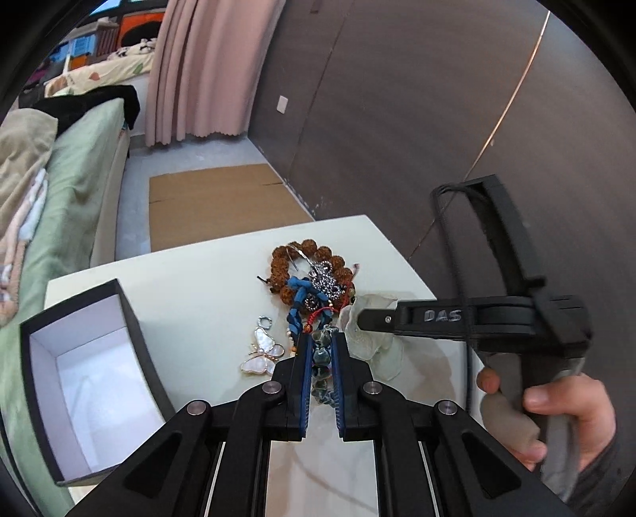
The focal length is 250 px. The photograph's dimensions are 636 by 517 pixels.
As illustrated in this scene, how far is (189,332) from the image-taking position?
17.7 centimetres

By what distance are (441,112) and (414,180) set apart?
22.0 centimetres

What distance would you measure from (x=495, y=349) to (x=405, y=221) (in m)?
0.633

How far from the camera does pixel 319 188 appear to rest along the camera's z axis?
974 millimetres

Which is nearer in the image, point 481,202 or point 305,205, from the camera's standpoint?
point 481,202

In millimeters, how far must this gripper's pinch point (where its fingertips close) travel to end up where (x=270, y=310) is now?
96

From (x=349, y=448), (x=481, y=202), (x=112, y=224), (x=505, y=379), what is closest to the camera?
(x=505, y=379)

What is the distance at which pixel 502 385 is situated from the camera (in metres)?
0.109

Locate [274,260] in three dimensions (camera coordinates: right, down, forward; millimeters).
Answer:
(-43, -15, 233)

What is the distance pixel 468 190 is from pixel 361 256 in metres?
0.172

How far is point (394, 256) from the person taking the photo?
0.315 m

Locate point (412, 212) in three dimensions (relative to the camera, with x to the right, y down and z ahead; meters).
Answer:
(0.265, -0.185, 0.655)

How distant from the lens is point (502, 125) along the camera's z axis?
0.361 metres

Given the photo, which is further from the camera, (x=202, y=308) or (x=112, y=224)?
(x=112, y=224)

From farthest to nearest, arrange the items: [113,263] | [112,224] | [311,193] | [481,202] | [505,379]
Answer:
[311,193], [112,224], [113,263], [481,202], [505,379]

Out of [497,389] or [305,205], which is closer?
[497,389]

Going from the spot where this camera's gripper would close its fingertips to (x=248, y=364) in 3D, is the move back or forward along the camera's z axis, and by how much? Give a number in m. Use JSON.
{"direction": "forward", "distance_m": 0.044}

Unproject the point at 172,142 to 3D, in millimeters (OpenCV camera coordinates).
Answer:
(-950, -862, 1189)

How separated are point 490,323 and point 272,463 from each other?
165 millimetres

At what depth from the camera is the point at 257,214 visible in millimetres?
968

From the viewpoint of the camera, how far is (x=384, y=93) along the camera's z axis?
591 mm

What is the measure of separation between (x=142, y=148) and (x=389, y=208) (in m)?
1.461

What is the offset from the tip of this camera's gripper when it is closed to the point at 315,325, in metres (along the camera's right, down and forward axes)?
(-0.004, 0.005, 0.066)

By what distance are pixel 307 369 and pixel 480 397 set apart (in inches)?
9.75

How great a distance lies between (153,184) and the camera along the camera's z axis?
90.9cm

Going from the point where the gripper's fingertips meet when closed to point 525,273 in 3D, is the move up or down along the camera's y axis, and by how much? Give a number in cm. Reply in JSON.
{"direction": "up", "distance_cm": 3.6}

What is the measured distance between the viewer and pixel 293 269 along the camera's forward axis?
0.824ft
